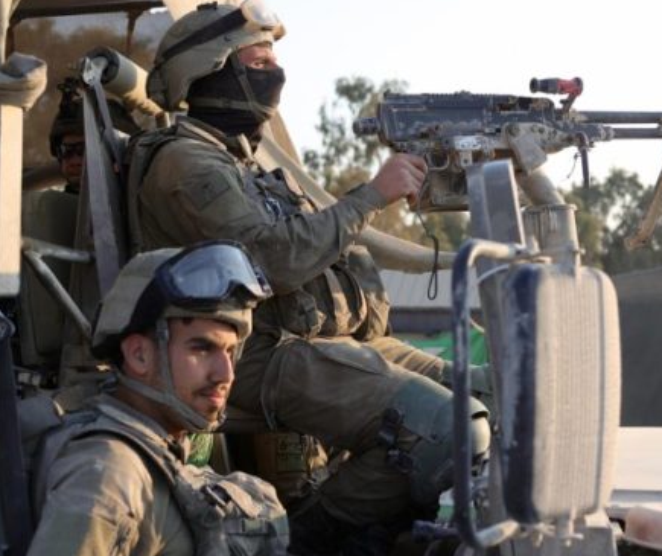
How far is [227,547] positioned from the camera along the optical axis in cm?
264

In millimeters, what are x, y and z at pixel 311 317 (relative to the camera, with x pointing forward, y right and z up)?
(3651, -50, -99)

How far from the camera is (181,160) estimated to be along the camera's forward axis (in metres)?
3.51

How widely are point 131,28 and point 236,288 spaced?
1.95m

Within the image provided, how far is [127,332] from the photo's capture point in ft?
8.91

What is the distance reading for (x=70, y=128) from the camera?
13.8 feet

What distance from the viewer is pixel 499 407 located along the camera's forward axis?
81.0 inches

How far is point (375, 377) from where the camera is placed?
3514 mm

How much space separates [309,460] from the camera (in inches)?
149

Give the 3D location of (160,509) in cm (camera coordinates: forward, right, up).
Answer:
(255, -30, -41)

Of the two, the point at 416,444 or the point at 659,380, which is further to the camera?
the point at 659,380

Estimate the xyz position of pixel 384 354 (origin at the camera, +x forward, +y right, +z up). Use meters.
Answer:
(3.96, 0.14, -0.21)

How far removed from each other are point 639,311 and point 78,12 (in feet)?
32.3

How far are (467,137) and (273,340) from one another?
0.73 meters

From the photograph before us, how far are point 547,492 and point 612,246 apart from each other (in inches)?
1071

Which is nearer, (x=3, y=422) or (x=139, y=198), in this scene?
(x=3, y=422)

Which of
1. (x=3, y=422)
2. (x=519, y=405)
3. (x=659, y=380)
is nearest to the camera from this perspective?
(x=519, y=405)

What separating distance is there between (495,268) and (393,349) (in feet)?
6.18

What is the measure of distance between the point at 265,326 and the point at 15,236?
1128 mm

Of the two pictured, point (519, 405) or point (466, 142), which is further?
point (466, 142)

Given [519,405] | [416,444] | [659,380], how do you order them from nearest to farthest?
[519,405] → [416,444] → [659,380]

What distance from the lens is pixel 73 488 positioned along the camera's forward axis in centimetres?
239

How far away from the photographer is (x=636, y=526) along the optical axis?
229 centimetres
